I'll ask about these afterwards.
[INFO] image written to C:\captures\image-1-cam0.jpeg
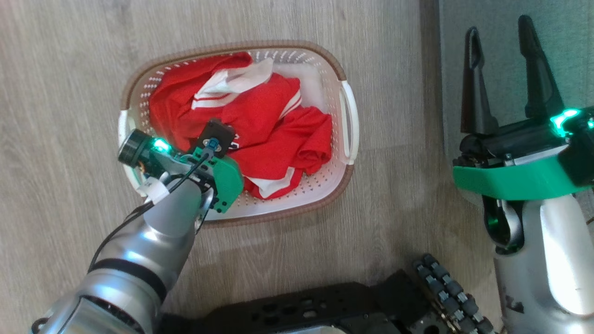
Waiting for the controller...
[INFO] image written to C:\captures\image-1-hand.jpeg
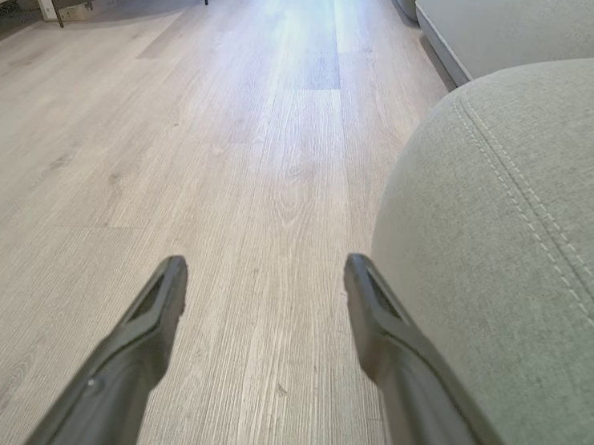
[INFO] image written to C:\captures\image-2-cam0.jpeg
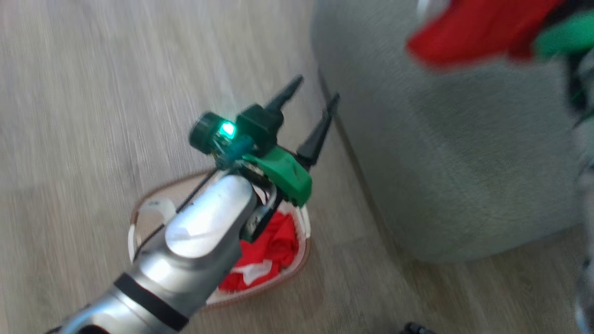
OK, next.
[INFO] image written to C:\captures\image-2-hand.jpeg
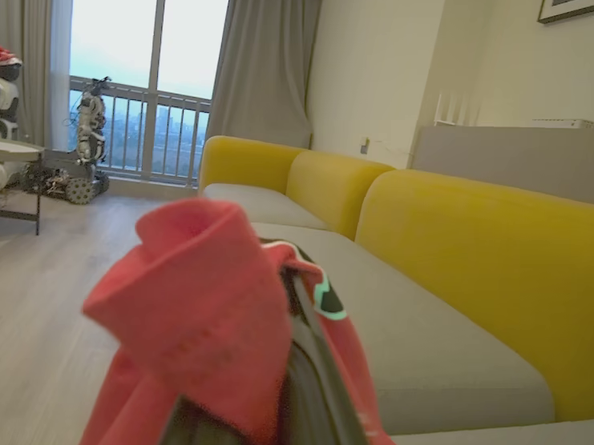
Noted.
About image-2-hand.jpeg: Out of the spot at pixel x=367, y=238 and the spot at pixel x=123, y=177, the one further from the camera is the spot at pixel x=123, y=177.
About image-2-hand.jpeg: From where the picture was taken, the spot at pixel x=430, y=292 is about 1166 millimetres away.
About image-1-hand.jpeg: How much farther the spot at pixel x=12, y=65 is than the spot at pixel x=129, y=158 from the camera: 532 millimetres.
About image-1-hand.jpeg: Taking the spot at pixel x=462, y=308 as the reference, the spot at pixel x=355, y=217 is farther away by 517 millimetres.
